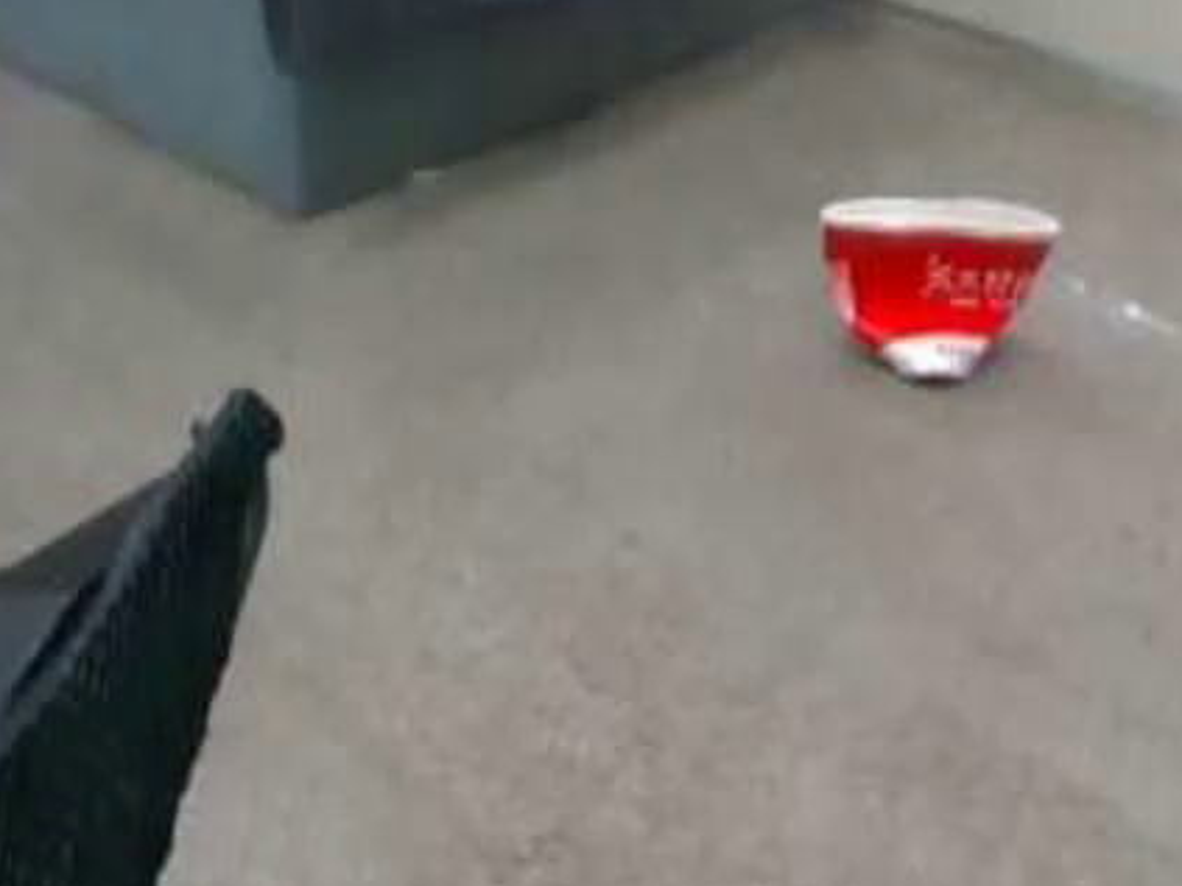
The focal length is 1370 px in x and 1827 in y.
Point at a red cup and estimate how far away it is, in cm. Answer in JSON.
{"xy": [940, 280], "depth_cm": 90.3}
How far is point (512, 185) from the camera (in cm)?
109.8
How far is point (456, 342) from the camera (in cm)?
90.8
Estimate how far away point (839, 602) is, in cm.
72.5
